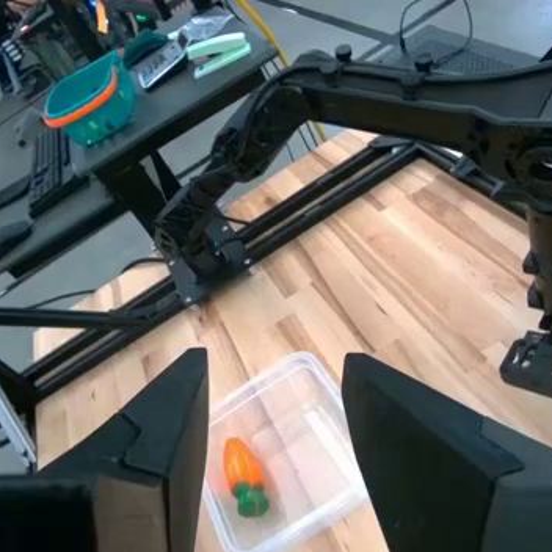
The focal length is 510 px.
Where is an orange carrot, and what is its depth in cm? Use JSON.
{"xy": [243, 469], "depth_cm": 53.6}
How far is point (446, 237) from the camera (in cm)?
65.9
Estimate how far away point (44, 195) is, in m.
1.143
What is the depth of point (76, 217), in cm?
106.5
